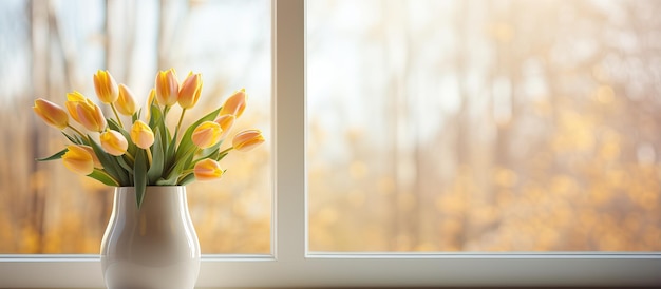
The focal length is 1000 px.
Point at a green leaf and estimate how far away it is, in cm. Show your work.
Position in the image: (140, 176)
Opposite edges: (138, 208), (140, 150)
Size in pixels = sqrt((140 - 138)**2 + (208 - 150)**2) = 58 px
Physical size ~ 8.3 cm
Distance from the camera = focal length * physical size / size in pixels = 1000 * 8.3 / 58 = 143.1 cm
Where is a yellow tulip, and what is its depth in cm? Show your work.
Position in the image: (86, 112)
Opposite edges: (67, 94), (102, 129)
Size in pixels = sqrt((102 - 67)**2 + (129 - 94)**2) = 49 px
Physical size ~ 7.1 cm
Distance from the camera = focal length * physical size / size in pixels = 1000 * 7.1 / 49 = 144.9 cm
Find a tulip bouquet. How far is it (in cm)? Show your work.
Position in the image: (145, 134)
Opposite edges: (33, 109), (263, 138)
Size in pixels = sqrt((263 - 33)**2 + (138 - 109)**2) = 232 px
Physical size ~ 33.8 cm
Distance from the camera = focal length * physical size / size in pixels = 1000 * 33.8 / 232 = 145.7 cm
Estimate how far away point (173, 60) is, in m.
1.679
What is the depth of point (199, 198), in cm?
166.6
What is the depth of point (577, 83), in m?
1.690
